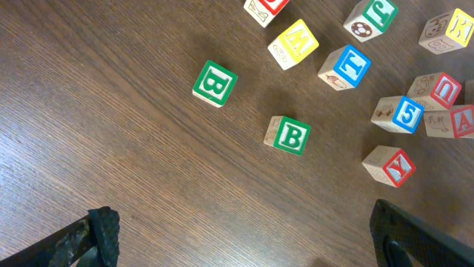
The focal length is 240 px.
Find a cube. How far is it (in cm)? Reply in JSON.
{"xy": [346, 65], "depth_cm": 22.5}
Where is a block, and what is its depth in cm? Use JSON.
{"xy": [295, 44], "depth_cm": 21.6}
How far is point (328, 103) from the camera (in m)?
0.257
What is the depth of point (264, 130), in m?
0.247
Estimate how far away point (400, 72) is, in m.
0.271
